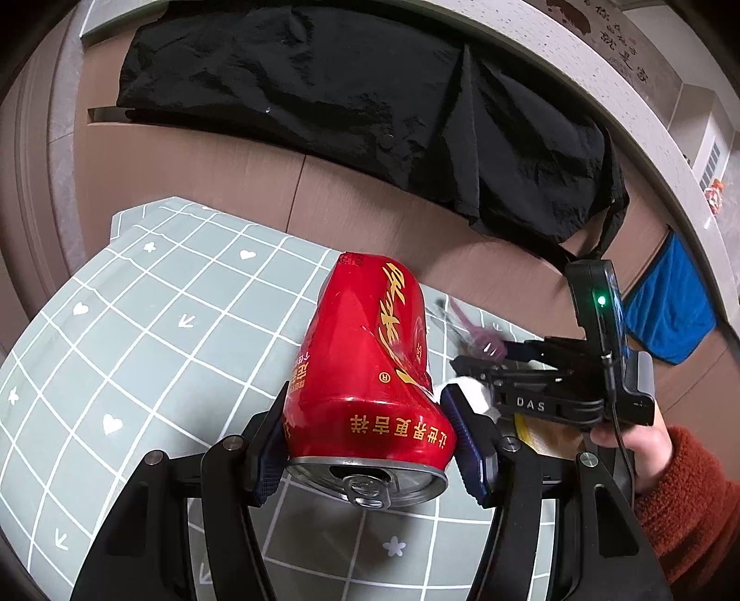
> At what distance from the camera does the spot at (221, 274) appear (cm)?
22.7 centimeters, roughly.
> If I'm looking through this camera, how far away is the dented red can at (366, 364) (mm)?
It's 84 millimeters away.
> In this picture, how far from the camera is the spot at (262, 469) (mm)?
It's roughly 67 millimeters from the lens.
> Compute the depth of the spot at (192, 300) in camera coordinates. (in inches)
Depth: 7.7 inches.
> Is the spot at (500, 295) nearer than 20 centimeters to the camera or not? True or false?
False
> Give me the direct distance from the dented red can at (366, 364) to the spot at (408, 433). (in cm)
It comes to 2.4 centimeters.
